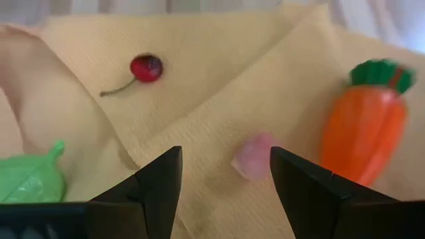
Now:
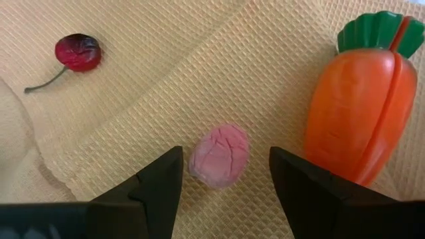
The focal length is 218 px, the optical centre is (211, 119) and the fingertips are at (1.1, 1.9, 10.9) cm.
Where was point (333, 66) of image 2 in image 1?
[346, 96]
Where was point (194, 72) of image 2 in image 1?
[239, 91]
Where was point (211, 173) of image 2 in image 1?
[250, 168]
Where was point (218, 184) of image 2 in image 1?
[254, 177]
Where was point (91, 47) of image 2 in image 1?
[156, 65]
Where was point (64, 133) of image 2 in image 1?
[137, 129]
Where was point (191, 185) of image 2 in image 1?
[233, 177]
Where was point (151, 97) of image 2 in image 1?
[207, 107]
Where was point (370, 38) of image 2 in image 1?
[374, 78]
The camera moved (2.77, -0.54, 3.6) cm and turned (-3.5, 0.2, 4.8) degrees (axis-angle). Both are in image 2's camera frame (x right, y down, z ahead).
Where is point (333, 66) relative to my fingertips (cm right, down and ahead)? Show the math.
Same point in image 1: (346, 96)
Lens distortion: small, but the parallax is too slight for a reliable depth
Depth by eye ≈ 10.0 cm
Right of the camera = (x − centre x) × depth / focal length = (333 − 211) × 10.0 / 218 = 5.6 cm
Down from the camera = (y − centre y) × depth / focal length = (66 − 119) × 10.0 / 218 = -2.4 cm
From the fingertips = (right, down, depth) − fingertips = (5.6, -2.4, 10.0) − (1.1, 1.9, 10.9) = (4.5, -4.3, -0.9) cm
Would the fingertips close on that exact spot? no
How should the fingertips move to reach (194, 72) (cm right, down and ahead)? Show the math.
Same point in image 1: (239, 91)
Lens distortion: small
With the camera's turn undone = (239, 91) rotated by (3.5, -0.2, -4.8) degrees = (235, 75)
Disparity in x = 235 − 194 = 41 px
Pixels from centre = 235 − 211 = 24 px
Depth = (focal length × move right − pixels from centre × move ahead) / disparity = (218 × 2.77 − 24 × 3.6) / 41 = (603.86 − 86.4) / 41 = 517.46 / 41 = 12.6 cm
Right of the camera = (x − centre x) × depth / focal length = (194 − 211) × 12.6 / 218 = -1.0 cm
Down from the camera = (y − centre y) × depth / focal length = (72 − 119) × 12.6 / 218 = -2.7 cm
From the fingertips = (right, down, depth) − fingertips = (-1.0, -2.7, 12.6) − (1.1, 1.9, 10.9) = (-2.1, -4.6, 1.7) cm
Would the fingertips close on that exact spot? no
